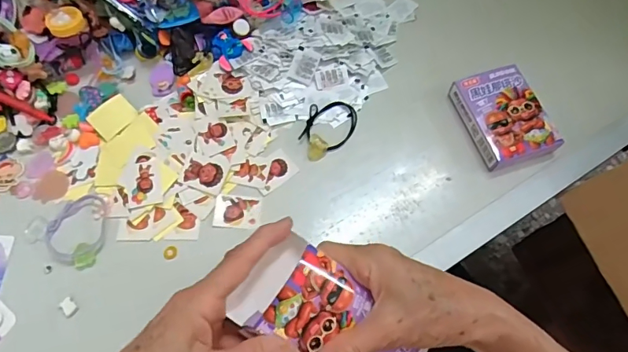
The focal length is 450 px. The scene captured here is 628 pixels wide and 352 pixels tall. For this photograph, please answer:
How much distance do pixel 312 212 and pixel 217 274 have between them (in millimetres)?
144

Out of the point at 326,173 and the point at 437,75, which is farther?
the point at 437,75

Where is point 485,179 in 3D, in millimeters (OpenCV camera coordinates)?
(156, 3, 407)

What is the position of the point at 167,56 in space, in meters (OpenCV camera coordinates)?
(-0.151, -0.123, 0.460)

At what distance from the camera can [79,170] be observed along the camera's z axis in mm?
409

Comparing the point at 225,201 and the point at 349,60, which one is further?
the point at 349,60

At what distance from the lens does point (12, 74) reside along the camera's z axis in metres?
0.42

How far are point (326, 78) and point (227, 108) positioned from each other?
10.0 cm

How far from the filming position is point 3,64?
411 millimetres

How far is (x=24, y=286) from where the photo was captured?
0.37 m

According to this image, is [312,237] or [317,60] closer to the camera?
[312,237]

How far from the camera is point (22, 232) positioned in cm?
39.0

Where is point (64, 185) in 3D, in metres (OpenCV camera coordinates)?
(-0.225, 0.009, 0.404)

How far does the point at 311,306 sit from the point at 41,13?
1.233 ft

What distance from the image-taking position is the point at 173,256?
1.252 feet

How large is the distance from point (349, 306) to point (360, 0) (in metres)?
0.34

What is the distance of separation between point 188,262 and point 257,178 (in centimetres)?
9.4

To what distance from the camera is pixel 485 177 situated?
0.41 meters

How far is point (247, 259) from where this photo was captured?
28.1cm

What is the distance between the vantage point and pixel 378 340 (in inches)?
11.00

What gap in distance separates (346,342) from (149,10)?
362 millimetres
